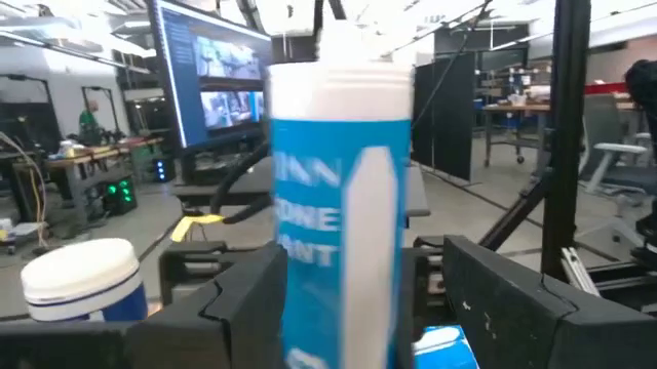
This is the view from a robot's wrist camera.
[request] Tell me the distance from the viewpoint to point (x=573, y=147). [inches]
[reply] The depth is 19.3 in.
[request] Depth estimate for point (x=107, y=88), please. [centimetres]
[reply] It's 495.6 cm away.
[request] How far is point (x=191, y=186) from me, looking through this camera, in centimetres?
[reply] It's about 103.4 cm away.
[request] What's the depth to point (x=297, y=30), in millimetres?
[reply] Its depth is about 4906 mm.
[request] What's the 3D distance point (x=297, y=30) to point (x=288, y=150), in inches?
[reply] They're about 211.1 in apart.
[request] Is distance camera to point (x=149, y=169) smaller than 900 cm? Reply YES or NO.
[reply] YES
